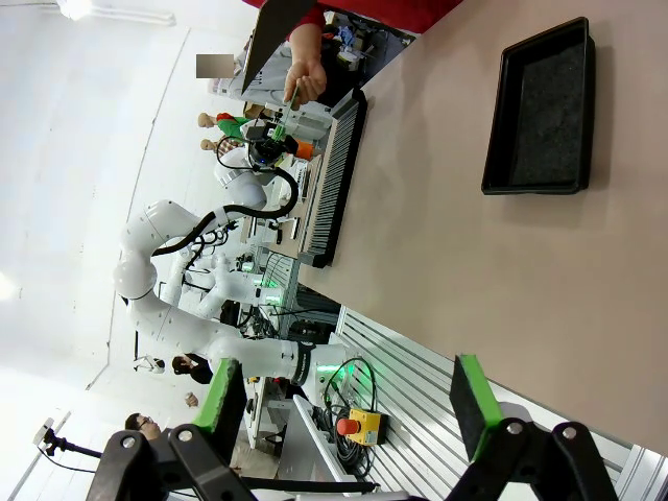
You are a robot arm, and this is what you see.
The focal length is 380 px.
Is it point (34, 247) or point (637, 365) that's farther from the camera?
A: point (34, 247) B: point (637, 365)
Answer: A
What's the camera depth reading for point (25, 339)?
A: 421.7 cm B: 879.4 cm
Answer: A
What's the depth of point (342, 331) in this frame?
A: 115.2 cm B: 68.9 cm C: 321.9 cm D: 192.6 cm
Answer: A
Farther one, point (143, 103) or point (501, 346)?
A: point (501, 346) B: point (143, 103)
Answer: B
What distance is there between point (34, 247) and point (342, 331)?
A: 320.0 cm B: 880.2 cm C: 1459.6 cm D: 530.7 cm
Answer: D
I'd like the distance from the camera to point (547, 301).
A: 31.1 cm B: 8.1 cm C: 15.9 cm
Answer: A
